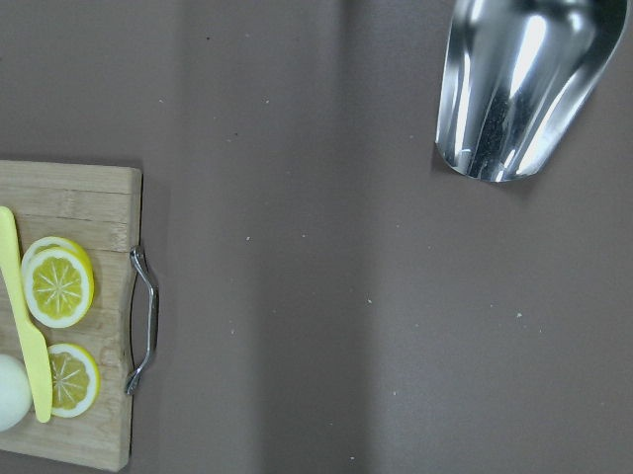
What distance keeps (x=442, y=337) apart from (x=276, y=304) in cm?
12.5

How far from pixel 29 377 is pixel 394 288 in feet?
0.96

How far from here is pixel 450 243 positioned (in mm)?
327

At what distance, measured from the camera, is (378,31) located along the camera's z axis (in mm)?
328

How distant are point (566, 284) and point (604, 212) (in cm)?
5.5

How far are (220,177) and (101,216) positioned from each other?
0.10 m

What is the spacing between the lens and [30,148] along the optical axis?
0.38m

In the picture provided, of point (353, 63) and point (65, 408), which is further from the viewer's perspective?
point (65, 408)

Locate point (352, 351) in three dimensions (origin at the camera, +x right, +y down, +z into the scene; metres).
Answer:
(0.026, 0.087, 0.343)

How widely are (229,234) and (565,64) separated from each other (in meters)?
0.26

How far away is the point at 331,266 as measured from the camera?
0.34 metres

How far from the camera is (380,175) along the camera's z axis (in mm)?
333

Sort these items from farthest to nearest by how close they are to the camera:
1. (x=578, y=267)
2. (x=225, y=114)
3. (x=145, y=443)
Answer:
(x=145, y=443)
(x=225, y=114)
(x=578, y=267)

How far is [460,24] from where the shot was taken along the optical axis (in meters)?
0.29

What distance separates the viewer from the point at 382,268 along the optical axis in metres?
0.34

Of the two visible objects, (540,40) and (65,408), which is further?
(65,408)

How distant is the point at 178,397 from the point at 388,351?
0.17 metres

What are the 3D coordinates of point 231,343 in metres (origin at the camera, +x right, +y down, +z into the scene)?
(-0.067, 0.084, 0.358)

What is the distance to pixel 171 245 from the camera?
14.26 inches

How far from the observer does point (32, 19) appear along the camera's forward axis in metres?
0.37

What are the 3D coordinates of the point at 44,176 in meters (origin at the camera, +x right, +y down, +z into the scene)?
(-0.216, -0.047, 0.360)

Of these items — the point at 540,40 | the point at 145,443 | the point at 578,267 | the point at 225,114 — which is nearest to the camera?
the point at 540,40

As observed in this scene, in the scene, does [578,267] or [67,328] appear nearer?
[578,267]
